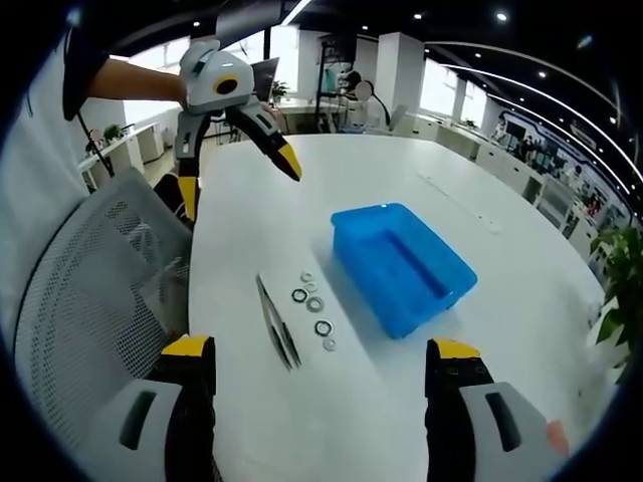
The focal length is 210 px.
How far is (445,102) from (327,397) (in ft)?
19.960

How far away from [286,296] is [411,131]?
413.6 centimetres

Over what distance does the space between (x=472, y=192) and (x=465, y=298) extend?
0.456 m

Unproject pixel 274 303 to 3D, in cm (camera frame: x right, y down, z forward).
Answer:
(-5.3, 6.4, 22.4)

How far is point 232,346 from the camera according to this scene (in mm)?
180

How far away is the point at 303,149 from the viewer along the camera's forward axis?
0.640 metres

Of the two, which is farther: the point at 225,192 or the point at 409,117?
the point at 409,117

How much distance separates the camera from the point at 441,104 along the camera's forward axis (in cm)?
380.4

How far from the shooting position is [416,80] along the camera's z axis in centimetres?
305.0

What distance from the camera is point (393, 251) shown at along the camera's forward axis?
29.7 cm

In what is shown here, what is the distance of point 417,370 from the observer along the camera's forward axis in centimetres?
17.2

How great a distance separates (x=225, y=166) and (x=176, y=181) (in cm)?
39.8

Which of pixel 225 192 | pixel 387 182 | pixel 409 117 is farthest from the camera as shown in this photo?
pixel 409 117

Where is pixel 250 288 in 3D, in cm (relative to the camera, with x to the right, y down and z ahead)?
(-8.5, 5.0, 23.6)

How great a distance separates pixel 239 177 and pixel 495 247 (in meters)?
0.589

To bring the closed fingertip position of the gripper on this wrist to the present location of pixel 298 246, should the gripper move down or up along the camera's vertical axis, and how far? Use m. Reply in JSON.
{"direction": "up", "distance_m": 0.061}

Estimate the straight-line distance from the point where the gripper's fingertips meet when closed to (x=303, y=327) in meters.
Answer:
0.087

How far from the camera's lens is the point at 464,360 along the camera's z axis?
7.3 cm

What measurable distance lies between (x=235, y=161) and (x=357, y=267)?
50.1 cm

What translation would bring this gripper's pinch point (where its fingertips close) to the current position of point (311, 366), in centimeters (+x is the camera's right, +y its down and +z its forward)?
(-1.5, 5.0, 5.0)

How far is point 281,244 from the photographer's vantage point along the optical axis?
29.5cm

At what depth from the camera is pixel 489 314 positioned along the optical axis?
21.8cm

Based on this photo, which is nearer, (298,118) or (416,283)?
(416,283)

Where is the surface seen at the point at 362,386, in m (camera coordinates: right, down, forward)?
(0.036, 0.129, 0.162)

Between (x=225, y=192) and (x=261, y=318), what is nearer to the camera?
(x=261, y=318)

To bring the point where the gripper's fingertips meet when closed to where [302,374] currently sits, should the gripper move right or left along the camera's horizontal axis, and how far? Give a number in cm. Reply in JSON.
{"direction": "left", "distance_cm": 2.3}

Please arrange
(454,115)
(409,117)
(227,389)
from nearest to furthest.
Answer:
1. (227,389)
2. (409,117)
3. (454,115)
